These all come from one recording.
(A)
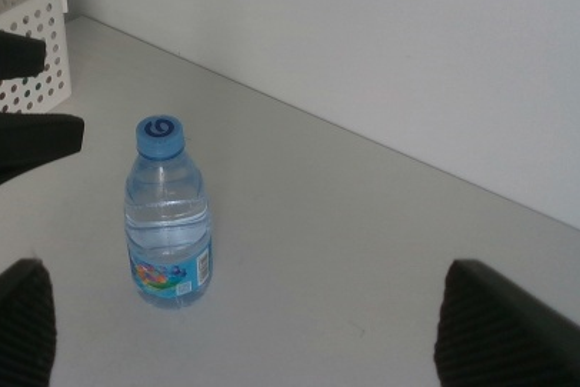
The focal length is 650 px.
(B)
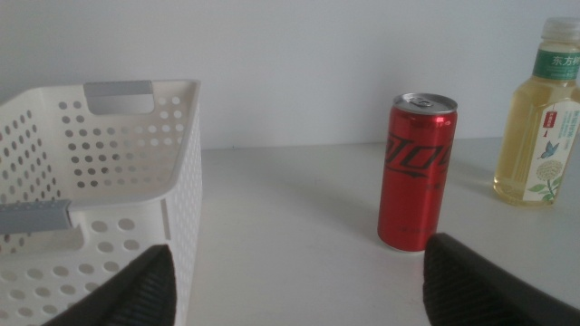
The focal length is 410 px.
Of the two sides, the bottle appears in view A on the left.
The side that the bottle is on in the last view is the right.
